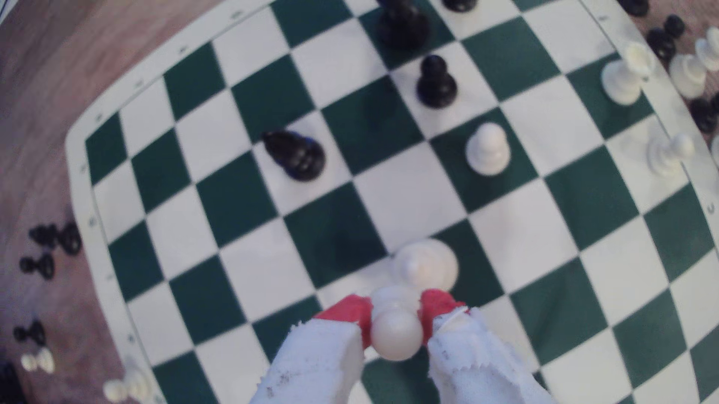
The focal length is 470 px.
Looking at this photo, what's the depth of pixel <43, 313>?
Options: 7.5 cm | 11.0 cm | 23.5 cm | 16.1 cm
23.5 cm
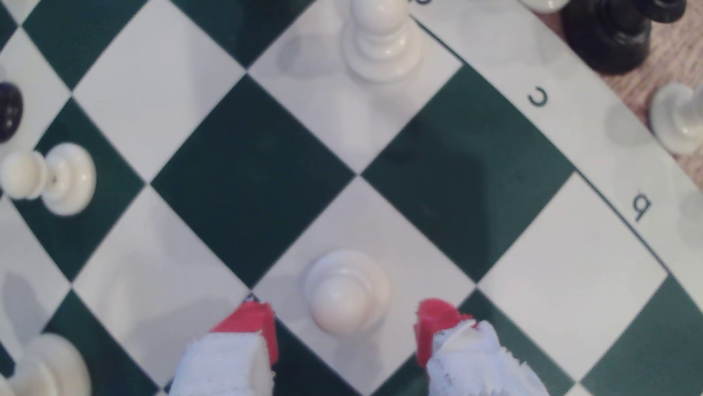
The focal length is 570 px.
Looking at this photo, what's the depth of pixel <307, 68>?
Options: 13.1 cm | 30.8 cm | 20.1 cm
13.1 cm
